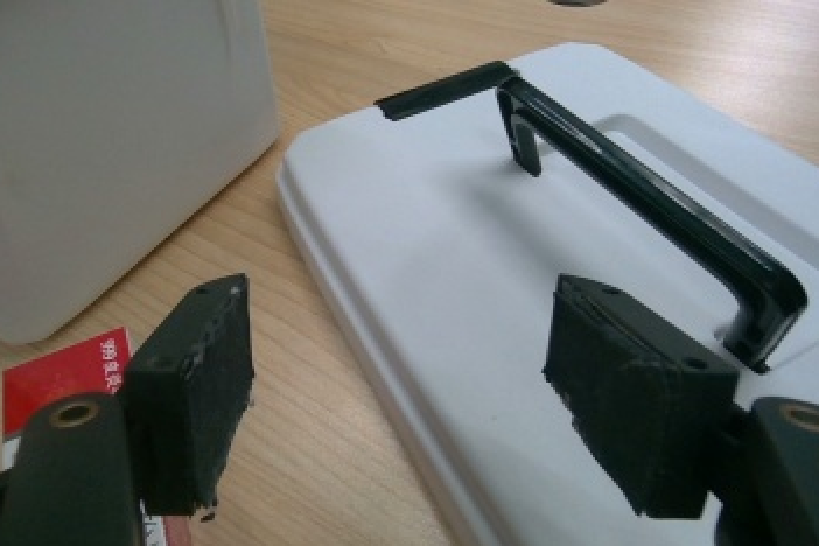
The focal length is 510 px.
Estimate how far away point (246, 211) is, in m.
0.231
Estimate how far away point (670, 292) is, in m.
0.155
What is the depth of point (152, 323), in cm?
19.6
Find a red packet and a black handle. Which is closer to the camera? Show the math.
Red packet: at (78, 369), depth ~ 15.8 cm
Black handle: at (754, 274), depth ~ 11.1 cm
Compare the depths: 11.1 < 15.8
Answer: black handle
